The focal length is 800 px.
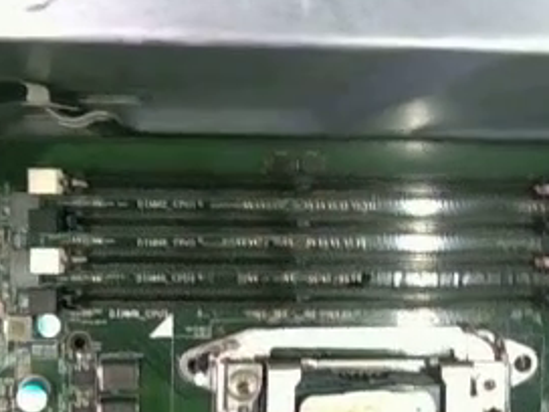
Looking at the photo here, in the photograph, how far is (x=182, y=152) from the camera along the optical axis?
22.0cm

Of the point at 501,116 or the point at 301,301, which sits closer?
the point at 501,116

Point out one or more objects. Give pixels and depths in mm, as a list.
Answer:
- case wall (156, 5): 72 mm
- cpu cover (358, 356): 228 mm

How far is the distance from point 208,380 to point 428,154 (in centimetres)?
8.8

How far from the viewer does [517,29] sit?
80 millimetres

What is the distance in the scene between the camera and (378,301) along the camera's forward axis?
23.1 centimetres

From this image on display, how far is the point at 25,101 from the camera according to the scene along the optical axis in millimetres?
170

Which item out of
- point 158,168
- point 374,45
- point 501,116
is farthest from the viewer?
point 158,168

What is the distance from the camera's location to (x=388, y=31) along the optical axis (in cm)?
7.7

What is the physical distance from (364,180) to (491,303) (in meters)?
0.051

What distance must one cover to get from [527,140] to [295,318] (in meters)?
0.083

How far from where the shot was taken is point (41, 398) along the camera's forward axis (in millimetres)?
204

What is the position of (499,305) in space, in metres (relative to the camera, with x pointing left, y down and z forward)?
(-0.063, 0.029, 0.239)

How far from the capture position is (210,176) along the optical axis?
222 millimetres

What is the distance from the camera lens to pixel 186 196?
22.0 centimetres

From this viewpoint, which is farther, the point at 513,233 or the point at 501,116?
the point at 513,233

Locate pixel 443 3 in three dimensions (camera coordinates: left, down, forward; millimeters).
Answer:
(-15, -19, 78)

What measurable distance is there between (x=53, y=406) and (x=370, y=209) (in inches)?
4.08
